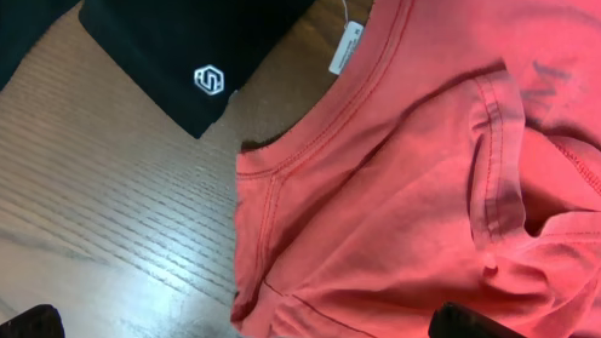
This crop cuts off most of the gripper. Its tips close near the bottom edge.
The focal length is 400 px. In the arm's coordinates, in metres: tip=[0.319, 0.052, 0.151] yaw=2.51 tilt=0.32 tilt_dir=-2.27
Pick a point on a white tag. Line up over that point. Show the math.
White tag: pixel (354, 29)
Spot straight below the gripper: (241, 203)
Offset right in the image ≈ 0.068 m
Offset up in the image ≈ 0.108 m
Image right, in the arm's axes = (cos(yaw), sin(yaw)) = (cos(2.51), sin(2.51)) = (-0.807, 0.590)
Image up, in the arm's axes = (-sin(yaw), cos(yaw)) = (-0.590, -0.807)
Move = offset right × image right + offset up × image up = 0.068 × (-0.807, 0.590) + 0.108 × (-0.590, -0.807) = (-0.119, -0.047) m
Goal = tip + move = (0.319, 0.052) + (-0.119, -0.047) = (0.200, 0.005) m
Distance to move = √((-0.119)² + (-0.047)²) = 0.128 m
Already lined up (within 0.02 m)? 0.128 ≥ 0.02, so no
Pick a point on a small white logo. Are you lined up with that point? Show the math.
Small white logo: pixel (209, 76)
Spot straight below the gripper: (241, 203)
Offset right in the image ≈ -0.020 m
Offset up in the image ≈ 0.078 m
Image right, in the arm's axes = (cos(yaw), sin(yaw)) = (cos(2.51), sin(2.51)) = (-0.807, 0.590)
Image up, in the arm's axes = (-sin(yaw), cos(yaw)) = (-0.590, -0.807)
Move = offset right × image right + offset up × image up = -0.020 × (-0.807, 0.590) + 0.078 × (-0.590, -0.807) = (-0.030, -0.075) m
Goal = tip + move = (0.319, 0.052) + (-0.030, -0.075) = (0.289, -0.023) m
Distance to move = √((-0.030)² + (-0.075)²) = 0.081 m
Lined up (within 0.02 m)? 0.081 ≥ 0.02, so no
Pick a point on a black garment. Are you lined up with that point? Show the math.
Black garment: pixel (178, 19)
Spot straight below the gripper: (241, 203)
Offset right in the image ≈ -0.037 m
Offset up in the image ≈ 0.110 m
Image right, in the arm's axes = (cos(yaw), sin(yaw)) = (cos(2.51), sin(2.51)) = (-0.807, 0.590)
Image up, in the arm's axes = (-sin(yaw), cos(yaw)) = (-0.590, -0.807)
Move = offset right × image right + offset up × image up = -0.037 × (-0.807, 0.590) + 0.110 × (-0.590, -0.807) = (-0.035, -0.111) m
Goal = tip + move = (0.319, 0.052) + (-0.035, -0.111) = (0.284, -0.059) m
Distance to move = √((-0.035)² + (-0.111)²) = 0.116 m
Lined up (within 0.02 m)? 0.116 ≥ 0.02, so no
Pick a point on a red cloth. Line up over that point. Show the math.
Red cloth: pixel (440, 193)
Spot straight below the gripper: (241, 203)
Offset right in the image ≈ 0.126 m
Offset up in the image ≈ 0.009 m
Image right, in the arm's axes = (cos(yaw), sin(yaw)) = (cos(2.51), sin(2.51)) = (-0.807, 0.590)
Image up, in the arm's axes = (-sin(yaw), cos(yaw)) = (-0.590, -0.807)
Move = offset right × image right + offset up × image up = 0.126 × (-0.807, 0.590) + 0.009 × (-0.590, -0.807) = (-0.107, 0.067) m
Goal = tip + move = (0.319, 0.052) + (-0.107, 0.067) = (0.212, 0.119) m
Distance to move = √((-0.107)² + 0.067²) = 0.126 m
Already lined up (within 0.02 m)? 0.126 ≥ 0.02, so no
